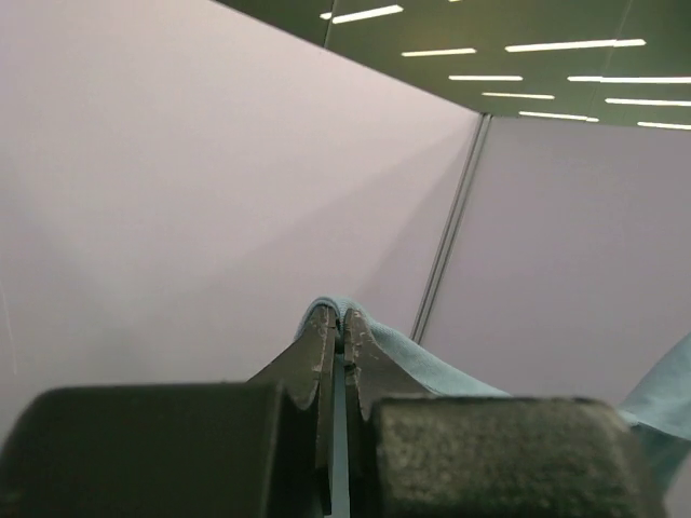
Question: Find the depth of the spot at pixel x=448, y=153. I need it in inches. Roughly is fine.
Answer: Approx. 44 inches

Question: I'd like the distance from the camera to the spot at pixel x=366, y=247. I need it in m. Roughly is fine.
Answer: Approx. 1.07 metres

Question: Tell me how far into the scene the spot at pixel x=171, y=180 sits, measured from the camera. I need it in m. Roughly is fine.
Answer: Approx. 0.76 metres

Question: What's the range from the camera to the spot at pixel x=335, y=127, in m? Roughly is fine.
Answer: Approx. 0.91 metres

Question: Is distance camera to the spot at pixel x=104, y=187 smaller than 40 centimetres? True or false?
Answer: False

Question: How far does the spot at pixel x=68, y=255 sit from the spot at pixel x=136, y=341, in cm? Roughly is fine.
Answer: Approx. 22 centimetres

